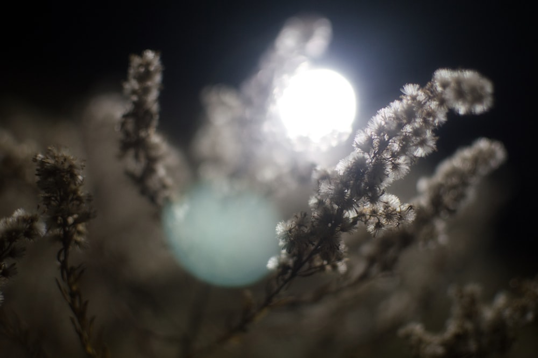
is the white flower cluster seen at [377, 169] thinner than 4.7 centimetres across
yes
For this image, determine the depth of the white flower cluster seen at [377, 169]. No need to be exact. Say it as you would aloud.
eighteen centimetres
